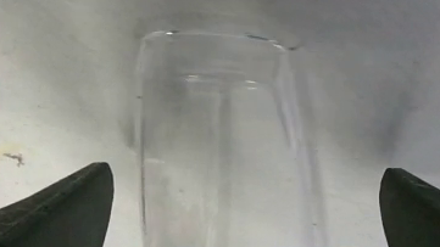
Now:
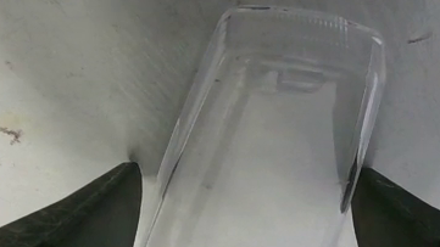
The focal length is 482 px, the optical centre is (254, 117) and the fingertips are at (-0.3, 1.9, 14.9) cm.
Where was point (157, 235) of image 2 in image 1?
[157, 233]
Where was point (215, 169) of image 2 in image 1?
[183, 172]
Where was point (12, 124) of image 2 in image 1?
[13, 150]
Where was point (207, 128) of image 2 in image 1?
[164, 137]
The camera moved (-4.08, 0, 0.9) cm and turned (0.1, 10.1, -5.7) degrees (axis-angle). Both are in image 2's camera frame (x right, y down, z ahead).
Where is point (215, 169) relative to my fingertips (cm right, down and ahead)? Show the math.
Match in image 1: (183, 172)
Lens distortion: small
With the camera's turn undone = (183, 172) rotated by (-0.1, -10.1, 5.7) degrees = (88, 163)
Shift in x = 88 - 215 = -127 px
Pixels from centre = 88 - 254 = -166 px
Depth = (focal length * move right - pixels from centre * move ahead) / shift = (482 * (-4.08) - (-166) * 0.9) / (-127) = (-1966.56 - (-149.4)) / (-127) = -1817.16 / (-127) = 14.3 cm
Right of the camera = (x - centre x) * depth / focal length = (215 - 254) * 14.3 / 482 = -1.2 cm
Down from the camera = (y - centre y) * depth / focal length = (169 - 117) * 14.3 / 482 = 1.5 cm
Offset = (right, down, depth) - fingertips = (-1.2, 1.5, 14.3) - (-0.3, 1.9, 14.9) = (-0.9, -0.4, -0.6) cm
Between the fingers? yes
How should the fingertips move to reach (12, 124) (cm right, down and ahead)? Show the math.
Match in image 1: (13, 150)
Lens distortion: small
With the camera's turn undone = (13, 150) rotated by (-0.1, -10.1, 5.7) degrees = (-107, 123)
Shift in x = -107 - 12 = -119 px
Pixels from centre = -107 - 254 = -361 px
Depth = (focal length * move right - pixels from centre * move ahead) / shift = (482 * (-4.08) - (-361) * 0.9) / (-119) = (-1966.56 - (-324.9)) / (-119) = -1641.66 / (-119) = 13.8 cm
Right of the camera = (x - centre x) * depth / focal length = (12 - 254) * 13.8 / 482 = -6.9 cm
Down from the camera = (y - centre y) * depth / focal length = (124 - 117) * 13.8 / 482 = 0.2 cm
Offset = (right, down, depth) - fingertips = (-6.9, 0.2, 13.8) - (-0.3, 1.9, 14.9) = (-6.6, -1.7, -1.1) cm
Between the fingers? no
